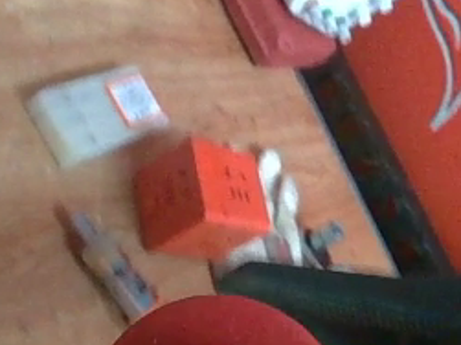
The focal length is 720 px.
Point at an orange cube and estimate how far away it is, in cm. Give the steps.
Pixel: (202, 208)
Edge pixels: (138, 213), (260, 186)
Span in the image = sqrt((260 - 138)^2 + (213 - 186)^2) = 125 px
True span: about 8.2 cm
Distance = focal length * true span / span in the image = 720 * 8.2 / 125 = 47.2 cm
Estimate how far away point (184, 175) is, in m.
0.45
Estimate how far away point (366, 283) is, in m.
0.14
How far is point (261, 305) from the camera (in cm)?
8.7
